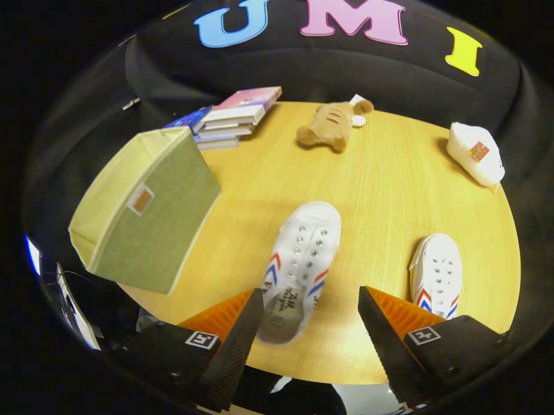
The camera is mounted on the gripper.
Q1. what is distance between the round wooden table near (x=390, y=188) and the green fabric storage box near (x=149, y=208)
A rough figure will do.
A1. About 16 in

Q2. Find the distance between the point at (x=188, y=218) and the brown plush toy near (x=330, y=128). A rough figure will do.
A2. About 14 in

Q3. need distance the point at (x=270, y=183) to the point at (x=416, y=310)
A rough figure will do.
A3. About 14 in

